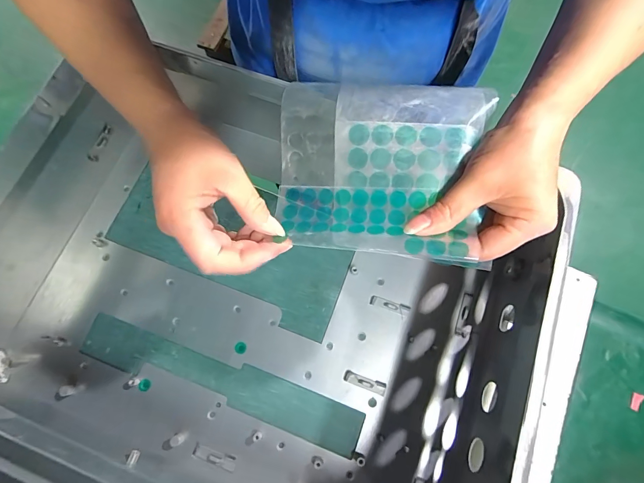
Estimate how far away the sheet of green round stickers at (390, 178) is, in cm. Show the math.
Endpoints: (281, 101), (498, 101)
True size ≈ 15.1 cm
Size in the image = 498 - 281 = 217 px
Focal length ≈ 340 px
Distance from the camera = focal length * true size / size in the image = 340 * 15.1 / 217 = 23.7 cm
